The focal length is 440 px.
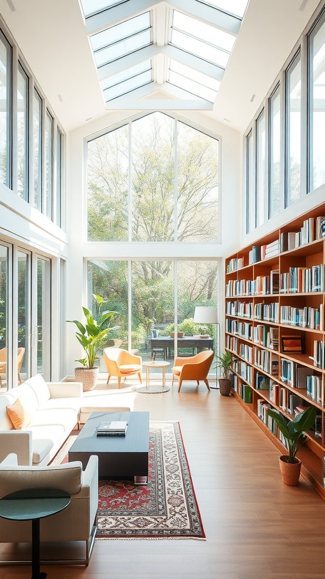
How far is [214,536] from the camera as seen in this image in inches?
130

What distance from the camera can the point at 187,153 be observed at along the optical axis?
9.67 m

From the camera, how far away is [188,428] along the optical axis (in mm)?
5991

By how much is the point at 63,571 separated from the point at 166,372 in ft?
22.3

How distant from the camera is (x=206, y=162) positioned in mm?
9663

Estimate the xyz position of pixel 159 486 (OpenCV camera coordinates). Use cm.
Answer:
(-3, 188, 420)

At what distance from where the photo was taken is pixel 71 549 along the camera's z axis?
3.10 m

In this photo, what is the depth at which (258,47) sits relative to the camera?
6.07m

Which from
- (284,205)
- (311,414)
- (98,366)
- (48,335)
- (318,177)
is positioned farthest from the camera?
(98,366)

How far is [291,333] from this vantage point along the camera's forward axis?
527cm

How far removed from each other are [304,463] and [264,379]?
2029 millimetres

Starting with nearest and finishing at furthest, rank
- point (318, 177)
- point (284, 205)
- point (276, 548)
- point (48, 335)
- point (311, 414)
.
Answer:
point (276, 548), point (311, 414), point (318, 177), point (284, 205), point (48, 335)

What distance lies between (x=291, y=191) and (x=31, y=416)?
4356mm

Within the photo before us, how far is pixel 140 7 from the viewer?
246 inches

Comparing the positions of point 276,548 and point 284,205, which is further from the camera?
point 284,205

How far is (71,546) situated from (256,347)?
159 inches

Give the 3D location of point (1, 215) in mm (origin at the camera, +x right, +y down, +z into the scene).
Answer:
(-1786, -817, 4906)

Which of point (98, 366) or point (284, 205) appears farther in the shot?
point (98, 366)

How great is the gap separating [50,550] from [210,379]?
6.67 m

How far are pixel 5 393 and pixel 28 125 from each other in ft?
12.5

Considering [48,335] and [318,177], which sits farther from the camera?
[48,335]

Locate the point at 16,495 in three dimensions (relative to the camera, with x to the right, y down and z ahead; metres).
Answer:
(-0.92, 1.30, 2.79)

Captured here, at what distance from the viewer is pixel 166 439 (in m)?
5.51
